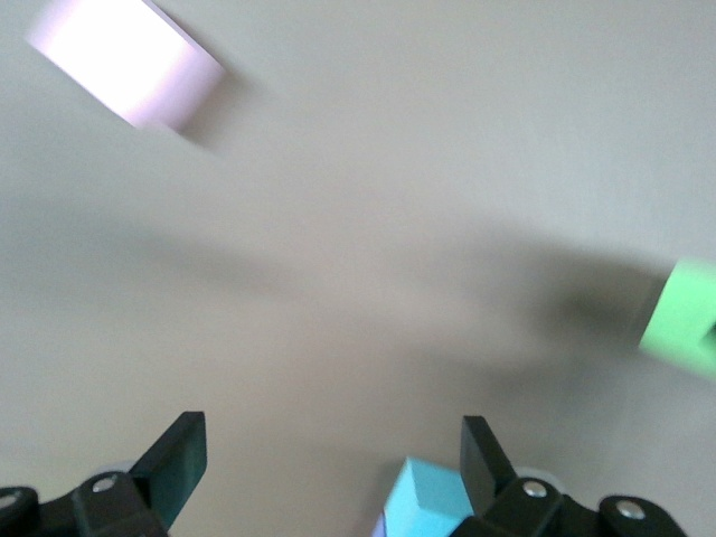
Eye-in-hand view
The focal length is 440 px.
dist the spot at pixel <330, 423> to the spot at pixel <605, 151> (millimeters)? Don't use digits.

Three hundred sixteen millimetres.

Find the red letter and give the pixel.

Not found.

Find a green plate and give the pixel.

Not in the image.

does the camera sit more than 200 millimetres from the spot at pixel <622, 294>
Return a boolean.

True

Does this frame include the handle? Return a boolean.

False

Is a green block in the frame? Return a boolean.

True

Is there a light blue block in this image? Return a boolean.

True

